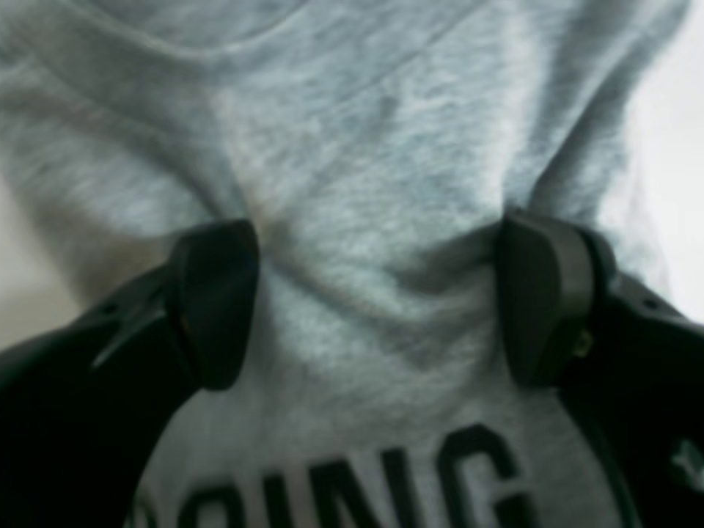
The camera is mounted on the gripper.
Query: Compute the depth of the T-shirt at [352, 147] in camera coordinates. Give it in mm. Tell me briefly.
Result: Roughly 101 millimeters.
Query: Compute the depth of the spot at pixel [44, 98] in camera coordinates. Give it in mm. Tell me briefly.
Result: Roughly 121 millimeters.
Query: Compute the depth of the spot at pixel [188, 209] in camera coordinates. Give it in mm. Tell me briefly.
Result: Roughly 115 millimeters.
Query: Compute the depth of the spot at pixel [190, 111] in camera coordinates. Give it in mm. Tell me briefly.
Result: Roughly 111 millimeters.
Query: Compute the depth of the spot at pixel [570, 213] in camera coordinates. Give it in mm. Tell me briefly.
Result: Roughly 95 millimeters.
Query: Compute the depth of the spot at pixel [17, 101] in camera coordinates. Give it in mm. Tell me briefly.
Result: Roughly 122 millimeters.
Query: Please give distance of the spot at pixel [17, 101] from the T-shirt at [352, 147]. Give it in mm. Tell me briefly.
Result: Approximately 100 millimeters.
Query: For this image, determine the depth of the spot at pixel [44, 204]. Give it in mm. Tell me briefly.
Result: Looks like 121 millimeters.
